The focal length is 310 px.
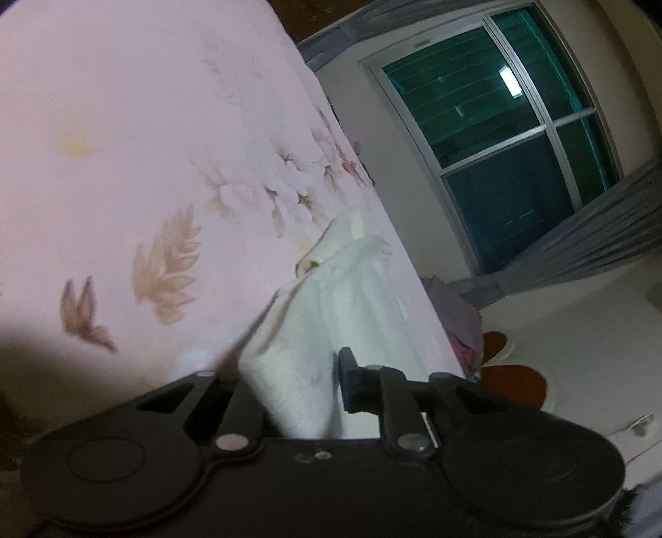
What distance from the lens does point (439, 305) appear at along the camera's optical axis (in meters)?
1.568

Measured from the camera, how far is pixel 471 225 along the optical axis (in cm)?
184.3

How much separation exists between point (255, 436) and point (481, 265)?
6.987ft

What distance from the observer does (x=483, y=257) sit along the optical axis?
6.244ft

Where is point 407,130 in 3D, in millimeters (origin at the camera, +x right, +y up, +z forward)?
(504, 935, 1686)

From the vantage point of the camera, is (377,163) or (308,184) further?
(377,163)

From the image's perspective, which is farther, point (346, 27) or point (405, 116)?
point (405, 116)

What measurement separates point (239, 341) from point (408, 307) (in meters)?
0.316

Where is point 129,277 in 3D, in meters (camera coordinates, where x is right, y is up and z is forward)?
(-0.062, 0.002, 0.083)

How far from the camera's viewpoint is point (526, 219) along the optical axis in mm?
1722

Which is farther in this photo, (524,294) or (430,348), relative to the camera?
(524,294)

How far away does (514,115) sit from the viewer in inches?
58.40

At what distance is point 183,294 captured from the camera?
3.99 inches

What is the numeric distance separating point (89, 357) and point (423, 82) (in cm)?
206.6

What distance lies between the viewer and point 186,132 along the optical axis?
0.130 metres

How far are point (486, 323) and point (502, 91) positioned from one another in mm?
1588

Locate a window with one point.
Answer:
(501,137)

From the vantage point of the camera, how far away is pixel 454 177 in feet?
5.755
